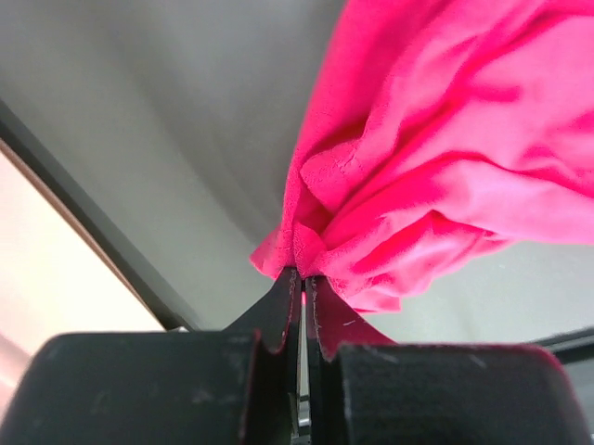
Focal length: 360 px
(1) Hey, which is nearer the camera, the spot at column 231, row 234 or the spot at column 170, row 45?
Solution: the spot at column 170, row 45
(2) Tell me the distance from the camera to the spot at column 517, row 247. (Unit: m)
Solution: 0.241 meters
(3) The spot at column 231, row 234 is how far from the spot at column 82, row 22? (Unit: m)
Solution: 0.140 meters
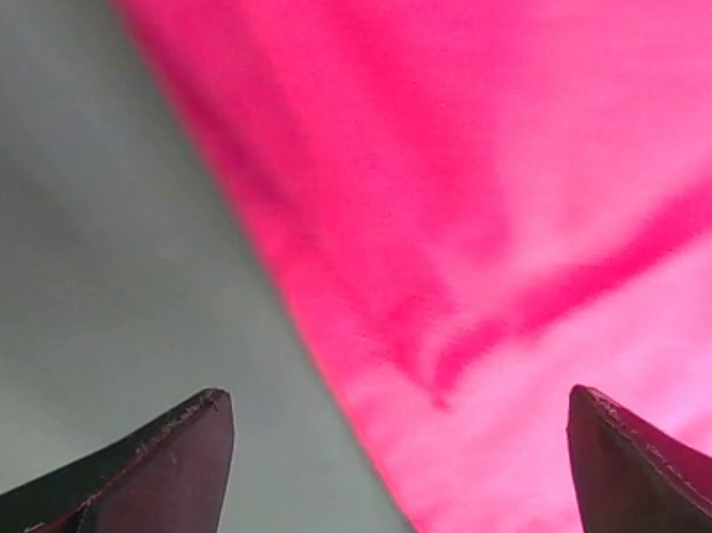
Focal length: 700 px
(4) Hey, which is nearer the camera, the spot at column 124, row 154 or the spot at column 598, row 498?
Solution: the spot at column 598, row 498
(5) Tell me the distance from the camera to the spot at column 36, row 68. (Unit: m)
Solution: 0.136 meters
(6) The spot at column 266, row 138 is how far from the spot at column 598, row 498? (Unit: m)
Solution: 0.097 meters
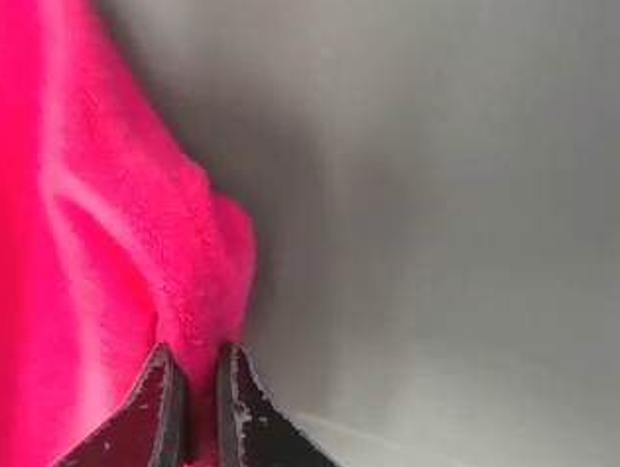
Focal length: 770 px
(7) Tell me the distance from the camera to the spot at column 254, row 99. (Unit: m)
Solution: 0.148 meters
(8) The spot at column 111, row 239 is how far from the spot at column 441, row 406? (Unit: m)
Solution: 0.073 meters
